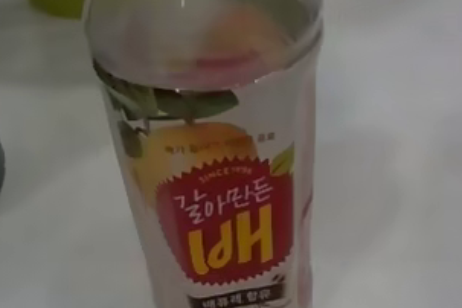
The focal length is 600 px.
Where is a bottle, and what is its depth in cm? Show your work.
Location: (208, 72)
Edges: (89, 48), (319, 48)
Span in the image = 319 - 89 = 230 px
Physical span ≈ 6.1 cm
Depth = focal length * physical span / span in the image = 600 * 6.1 / 230 = 15.9 cm
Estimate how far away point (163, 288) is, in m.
0.218
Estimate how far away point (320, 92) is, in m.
0.376
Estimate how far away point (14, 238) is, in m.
0.309
